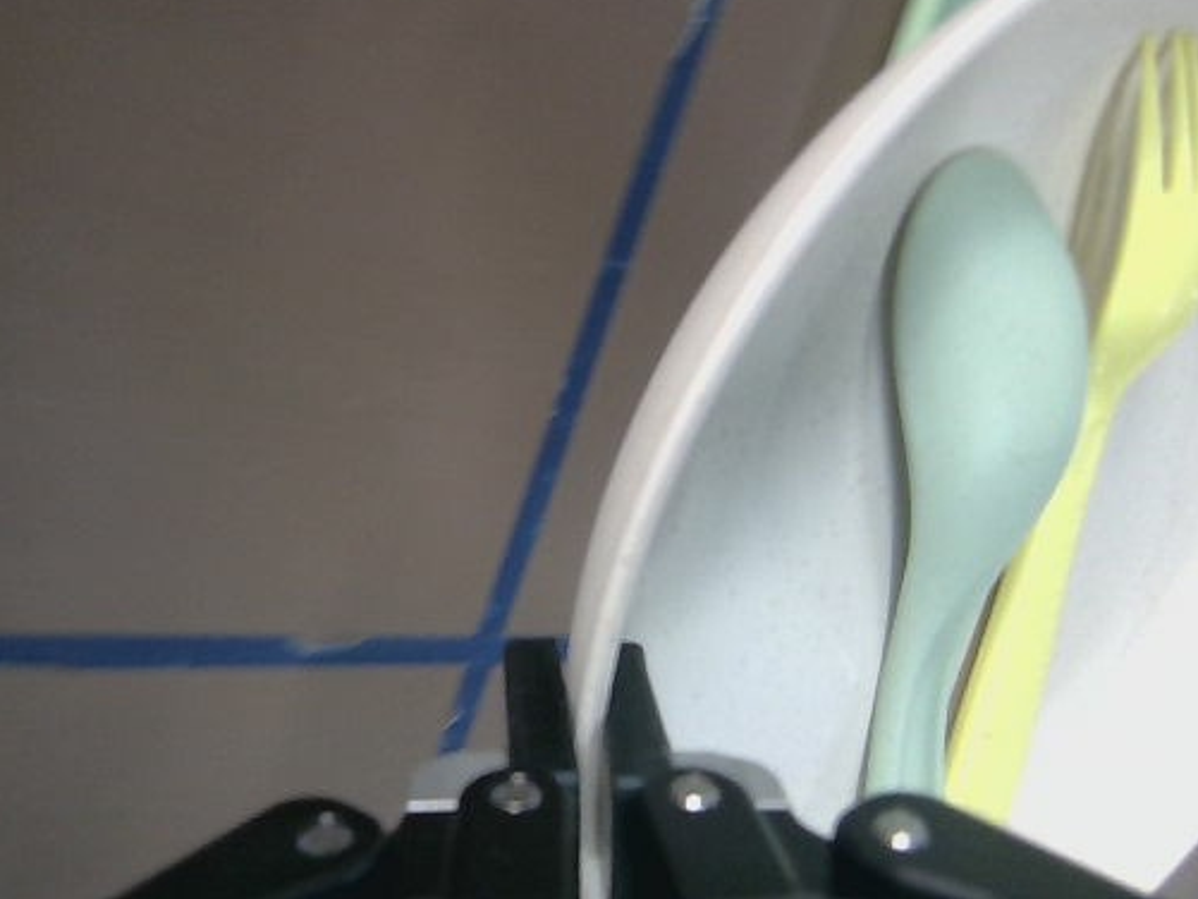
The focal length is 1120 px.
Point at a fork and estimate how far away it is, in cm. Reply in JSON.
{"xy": [1148, 252], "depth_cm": 18.7}
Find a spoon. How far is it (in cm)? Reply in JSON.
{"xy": [988, 316], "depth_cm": 18.0}
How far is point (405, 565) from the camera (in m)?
0.32
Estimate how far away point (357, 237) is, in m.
0.28
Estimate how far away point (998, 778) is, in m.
0.23
